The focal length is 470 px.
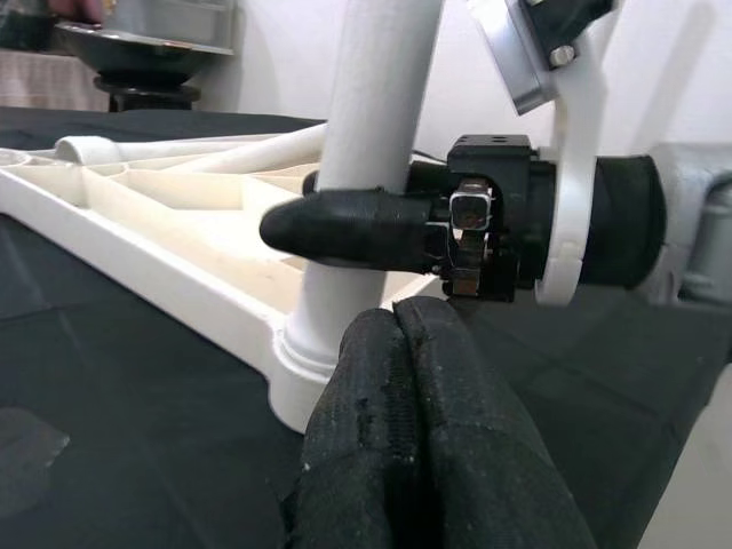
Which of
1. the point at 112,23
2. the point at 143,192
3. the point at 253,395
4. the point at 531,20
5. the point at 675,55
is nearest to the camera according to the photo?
the point at 531,20

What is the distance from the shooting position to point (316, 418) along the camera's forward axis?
6.5cm

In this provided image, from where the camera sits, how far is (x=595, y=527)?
0.643 feet

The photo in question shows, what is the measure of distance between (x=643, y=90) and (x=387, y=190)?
67.2 cm

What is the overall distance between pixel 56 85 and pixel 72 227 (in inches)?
48.02

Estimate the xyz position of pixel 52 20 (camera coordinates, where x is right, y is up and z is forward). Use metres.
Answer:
(-0.824, 0.661, 1.203)

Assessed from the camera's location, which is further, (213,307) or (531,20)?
(213,307)

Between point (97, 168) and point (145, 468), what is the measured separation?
0.260 meters

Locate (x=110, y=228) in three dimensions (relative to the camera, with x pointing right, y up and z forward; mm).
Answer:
(-155, 28, 278)

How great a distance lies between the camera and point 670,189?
0.151 metres

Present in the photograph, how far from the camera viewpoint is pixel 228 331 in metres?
0.238

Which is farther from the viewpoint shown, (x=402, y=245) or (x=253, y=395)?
(x=253, y=395)

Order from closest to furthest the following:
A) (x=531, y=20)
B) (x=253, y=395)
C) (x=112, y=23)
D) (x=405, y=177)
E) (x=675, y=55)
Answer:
1. (x=531, y=20)
2. (x=405, y=177)
3. (x=253, y=395)
4. (x=675, y=55)
5. (x=112, y=23)

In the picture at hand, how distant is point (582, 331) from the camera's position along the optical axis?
359 mm

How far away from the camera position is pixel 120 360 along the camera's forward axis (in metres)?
0.223

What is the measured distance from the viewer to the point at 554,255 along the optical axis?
0.152 meters

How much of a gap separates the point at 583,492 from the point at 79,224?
12.53 inches

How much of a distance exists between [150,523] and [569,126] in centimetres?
18.8

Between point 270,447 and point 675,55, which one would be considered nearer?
point 270,447

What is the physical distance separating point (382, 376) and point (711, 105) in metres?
0.760

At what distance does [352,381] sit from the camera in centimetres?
6.7

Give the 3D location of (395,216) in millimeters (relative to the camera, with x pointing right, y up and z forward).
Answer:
(8, 20, 159)

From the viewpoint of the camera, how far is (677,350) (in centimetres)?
36.0
